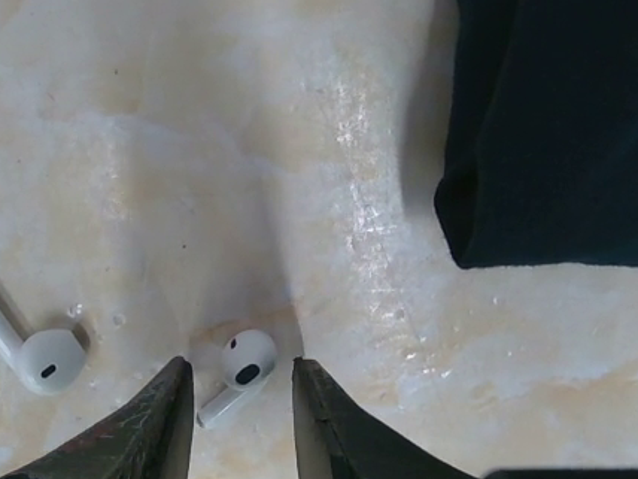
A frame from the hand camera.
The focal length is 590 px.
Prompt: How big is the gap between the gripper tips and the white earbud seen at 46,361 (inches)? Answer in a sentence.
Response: Distance is 1.9 inches.

